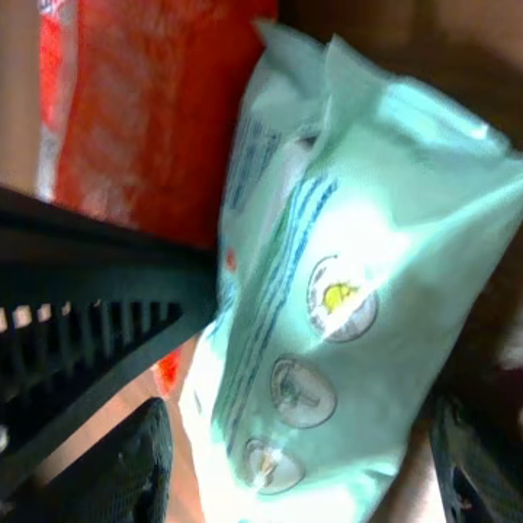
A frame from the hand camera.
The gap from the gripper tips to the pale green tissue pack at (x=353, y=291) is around 1.5 in.
